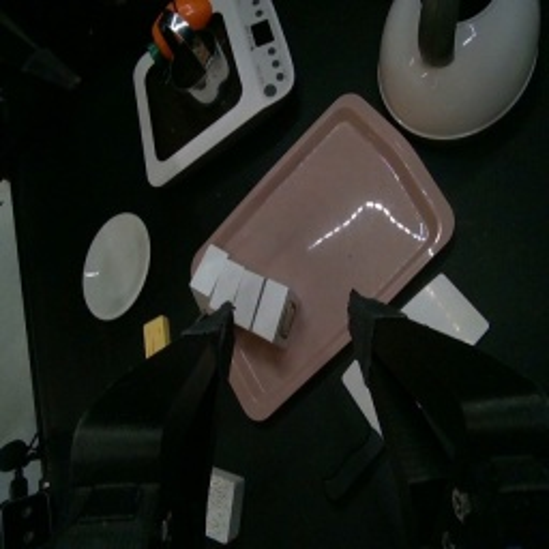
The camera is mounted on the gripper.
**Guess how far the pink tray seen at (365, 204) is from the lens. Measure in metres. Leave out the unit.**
0.312

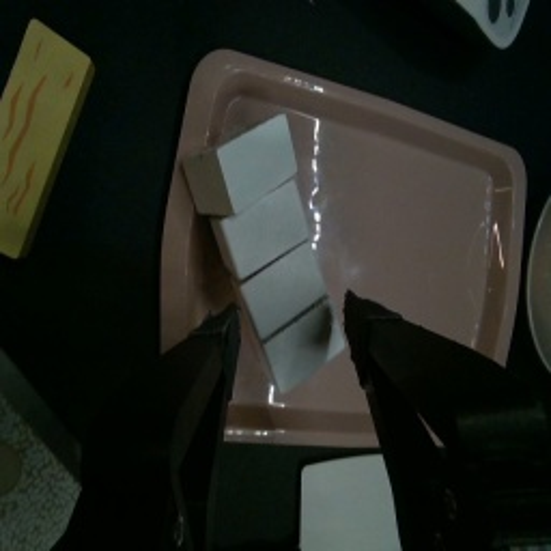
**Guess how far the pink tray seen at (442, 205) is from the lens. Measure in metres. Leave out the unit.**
0.221

